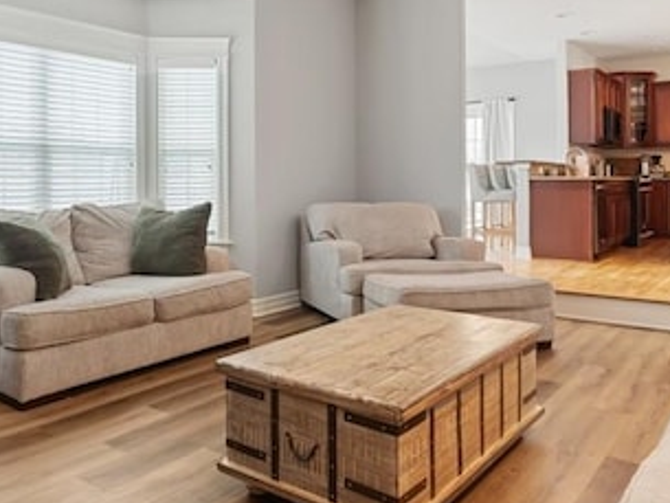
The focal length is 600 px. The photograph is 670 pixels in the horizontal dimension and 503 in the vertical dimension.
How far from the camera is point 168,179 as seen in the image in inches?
178

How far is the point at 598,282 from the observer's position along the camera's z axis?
5.60 m

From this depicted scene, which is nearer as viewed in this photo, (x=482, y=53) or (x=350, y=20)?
(x=350, y=20)

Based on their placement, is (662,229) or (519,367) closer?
(519,367)

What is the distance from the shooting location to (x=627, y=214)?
8.50 meters

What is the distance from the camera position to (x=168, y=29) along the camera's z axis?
14.4ft

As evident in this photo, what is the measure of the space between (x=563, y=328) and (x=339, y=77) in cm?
268

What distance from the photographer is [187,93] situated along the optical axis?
4477 mm

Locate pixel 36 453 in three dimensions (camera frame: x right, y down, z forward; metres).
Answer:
(-1.18, 0.79, 2.30)

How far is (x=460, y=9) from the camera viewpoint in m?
4.98

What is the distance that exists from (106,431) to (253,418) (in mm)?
875

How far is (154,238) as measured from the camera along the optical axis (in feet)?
12.3

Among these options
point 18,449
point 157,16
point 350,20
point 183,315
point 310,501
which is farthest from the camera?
point 350,20

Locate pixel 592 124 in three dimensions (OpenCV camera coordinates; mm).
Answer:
(3164, -1669, 8249)

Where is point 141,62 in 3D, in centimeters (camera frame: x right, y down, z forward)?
(-150, -146, 437)

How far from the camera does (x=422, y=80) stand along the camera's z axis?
521 centimetres

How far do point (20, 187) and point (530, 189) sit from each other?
5525 millimetres

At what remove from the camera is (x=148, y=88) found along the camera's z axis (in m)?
4.42

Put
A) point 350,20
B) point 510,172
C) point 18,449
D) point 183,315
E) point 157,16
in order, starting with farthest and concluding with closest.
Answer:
point 510,172
point 350,20
point 157,16
point 183,315
point 18,449

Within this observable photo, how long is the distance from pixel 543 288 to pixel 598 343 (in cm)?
61

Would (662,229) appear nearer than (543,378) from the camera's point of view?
No

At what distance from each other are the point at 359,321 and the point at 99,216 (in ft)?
6.46

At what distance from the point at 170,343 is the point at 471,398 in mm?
1771
